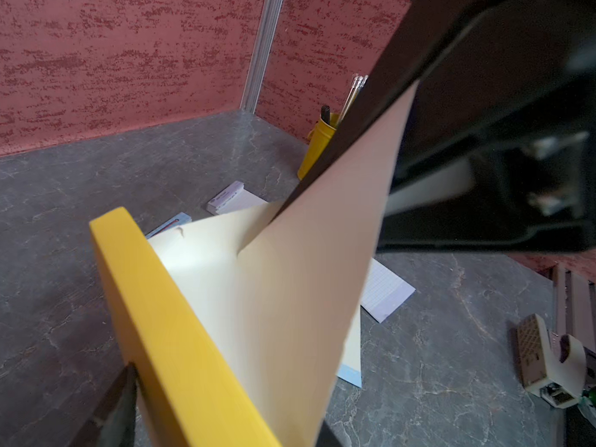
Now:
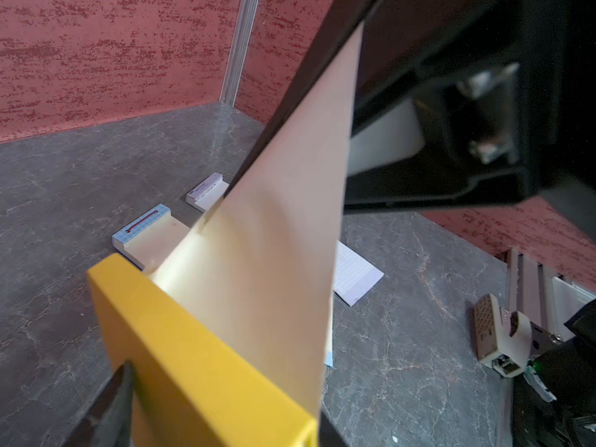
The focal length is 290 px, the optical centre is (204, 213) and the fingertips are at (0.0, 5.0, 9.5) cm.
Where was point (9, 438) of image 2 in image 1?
out of view
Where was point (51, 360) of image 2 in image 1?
[73, 369]
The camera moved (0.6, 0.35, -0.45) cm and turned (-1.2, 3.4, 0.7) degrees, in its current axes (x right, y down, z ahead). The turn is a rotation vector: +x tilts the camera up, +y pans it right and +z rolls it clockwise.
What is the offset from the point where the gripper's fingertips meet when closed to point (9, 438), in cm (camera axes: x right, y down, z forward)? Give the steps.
Same point in image 1: out of view, so can't triangulate
Estimated depth: about 21.5 cm
Right of the camera: about -14.5 cm
Down from the camera: about 15.7 cm
From the fingertips = (right, down, depth) - fingertips = (-14.5, 15.7, 21.5) - (0.0, 5.0, 9.5) = (-14.5, 10.7, 12.0) cm
Would closing now pinch that exact spot? no
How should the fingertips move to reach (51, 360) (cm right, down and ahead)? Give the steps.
Same point in image 1: (73, 369)
Lens distortion: small
Corrected for the turn = (73, 369) rotated by (1.2, -3.4, -0.7) degrees = (55, 367)
Disparity in y = 367 - 360 = 7 px, too small to triangulate
Estimated depth: about 25.9 cm
Right of the camera: about -13.6 cm
Down from the camera: about 12.4 cm
From the fingertips = (right, down, depth) - fingertips = (-13.6, 12.4, 25.9) - (0.0, 5.0, 9.5) = (-13.6, 7.4, 16.4) cm
Would closing now pinch that exact spot? no
